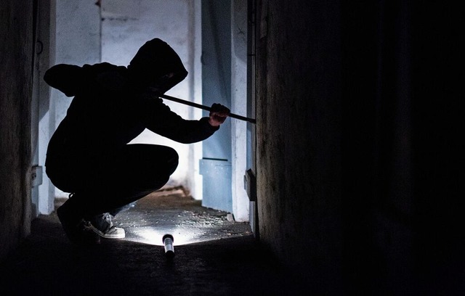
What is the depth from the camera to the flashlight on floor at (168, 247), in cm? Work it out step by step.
Opposite edges: (167, 234), (169, 258)
Actual size across the line of sight ≈ 15.5 cm
Size in the image = √((169 - 167)² + (258 - 234)²) = 24 px
Focal length ≈ 550 px
Distance = focal length × actual size / size in the image = 550 × 15.5 / 24 = 355.2 cm
